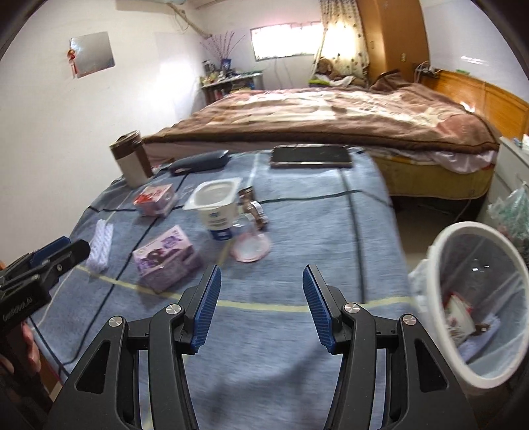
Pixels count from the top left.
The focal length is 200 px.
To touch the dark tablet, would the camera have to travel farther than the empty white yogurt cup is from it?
yes
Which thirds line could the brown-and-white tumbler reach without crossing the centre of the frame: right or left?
left
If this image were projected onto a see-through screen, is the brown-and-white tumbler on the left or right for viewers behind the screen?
right
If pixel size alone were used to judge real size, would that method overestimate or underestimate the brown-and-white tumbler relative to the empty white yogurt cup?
underestimate
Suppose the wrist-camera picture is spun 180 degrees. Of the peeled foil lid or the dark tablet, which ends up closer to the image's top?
the peeled foil lid
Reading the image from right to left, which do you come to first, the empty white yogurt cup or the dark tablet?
the dark tablet
